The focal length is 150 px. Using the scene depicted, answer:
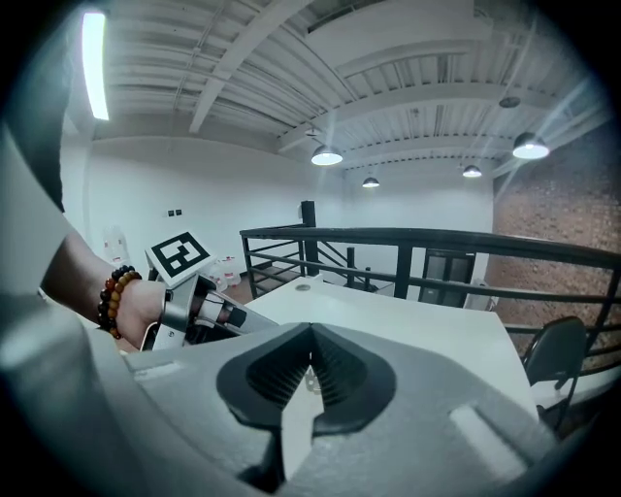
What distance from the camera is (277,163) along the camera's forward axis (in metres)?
3.262

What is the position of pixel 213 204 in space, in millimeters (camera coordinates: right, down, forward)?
(-1829, -914, 2376)

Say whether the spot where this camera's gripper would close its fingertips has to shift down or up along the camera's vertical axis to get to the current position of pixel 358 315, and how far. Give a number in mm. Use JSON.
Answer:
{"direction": "down", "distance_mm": 139}

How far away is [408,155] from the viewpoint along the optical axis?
3.869m

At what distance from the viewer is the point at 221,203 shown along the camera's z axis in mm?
2483

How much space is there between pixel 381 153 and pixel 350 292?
14.573 ft

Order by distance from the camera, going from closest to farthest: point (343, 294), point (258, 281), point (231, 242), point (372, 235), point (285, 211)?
point (343, 294), point (372, 235), point (258, 281), point (231, 242), point (285, 211)

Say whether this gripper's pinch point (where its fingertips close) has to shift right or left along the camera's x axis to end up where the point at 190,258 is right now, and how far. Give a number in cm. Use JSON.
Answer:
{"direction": "left", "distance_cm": 13.4}

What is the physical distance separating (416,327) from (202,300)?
47.8 centimetres

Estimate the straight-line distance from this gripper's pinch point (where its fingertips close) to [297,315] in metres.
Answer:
0.367

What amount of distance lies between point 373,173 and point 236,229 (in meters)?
5.260

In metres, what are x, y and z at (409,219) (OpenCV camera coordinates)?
(3.560, -1.216, 4.706)

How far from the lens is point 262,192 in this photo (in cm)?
311.8

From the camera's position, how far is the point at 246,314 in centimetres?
16.4

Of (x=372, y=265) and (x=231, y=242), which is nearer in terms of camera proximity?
(x=231, y=242)

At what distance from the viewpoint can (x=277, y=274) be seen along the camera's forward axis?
1.887 m

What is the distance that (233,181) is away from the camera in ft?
8.407

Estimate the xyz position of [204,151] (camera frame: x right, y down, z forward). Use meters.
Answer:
(-1.950, -1.837, 1.995)

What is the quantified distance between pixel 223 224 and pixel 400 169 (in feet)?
19.077

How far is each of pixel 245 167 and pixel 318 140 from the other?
6.599 feet

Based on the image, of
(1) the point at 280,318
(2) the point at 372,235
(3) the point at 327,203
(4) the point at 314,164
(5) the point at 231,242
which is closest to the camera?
(1) the point at 280,318

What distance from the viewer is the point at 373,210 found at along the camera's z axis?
5488 millimetres

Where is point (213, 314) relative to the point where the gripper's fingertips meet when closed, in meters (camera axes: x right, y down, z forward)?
(-0.104, 0.016, 0.035)

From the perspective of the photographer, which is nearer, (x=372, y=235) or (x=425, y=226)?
(x=372, y=235)

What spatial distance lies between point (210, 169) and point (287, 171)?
193.8cm

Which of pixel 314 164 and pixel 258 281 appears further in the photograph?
pixel 314 164

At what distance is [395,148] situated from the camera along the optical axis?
10.209 ft
